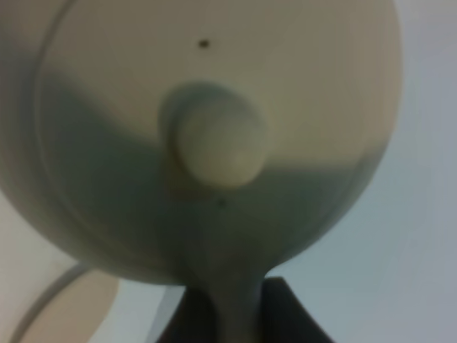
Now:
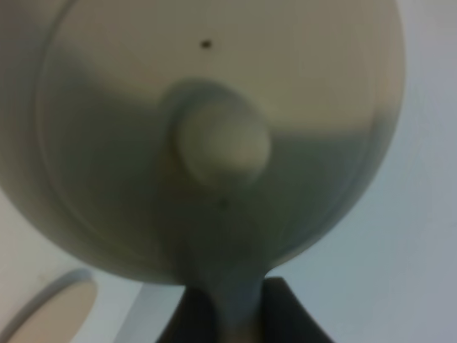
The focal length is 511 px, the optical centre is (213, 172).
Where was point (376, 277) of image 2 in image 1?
[406, 249]
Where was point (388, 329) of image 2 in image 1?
[423, 302]
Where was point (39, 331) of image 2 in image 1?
[60, 318]
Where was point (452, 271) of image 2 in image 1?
out of view
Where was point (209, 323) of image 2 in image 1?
on the gripper
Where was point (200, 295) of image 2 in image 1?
on the gripper
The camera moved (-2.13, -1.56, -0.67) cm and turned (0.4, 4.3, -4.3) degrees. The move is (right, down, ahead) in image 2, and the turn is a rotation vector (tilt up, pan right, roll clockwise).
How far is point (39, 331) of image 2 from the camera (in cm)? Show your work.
In image 1: (60, 318)
Lens distortion: small
Without the rotation = (60, 318) rotated by (-0.4, -4.3, 4.3) degrees = (6, 312)
Shift in x = 6 − 39 = -33 px
Pixels from centre = 6 − 213 = -207 px
Depth = (focal length × move right − pixels from centre × move ahead) ÷ shift = (511 × (-2.13) − (-207) × (-0.67)) ÷ (-33) = (-1088.43 − 138.69) ÷ (-33) = -1227.12 ÷ (-33) = 37.2 cm
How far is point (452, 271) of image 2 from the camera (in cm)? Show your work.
In image 1: out of view, so can't triangulate
Depth ≈ 47.6 cm
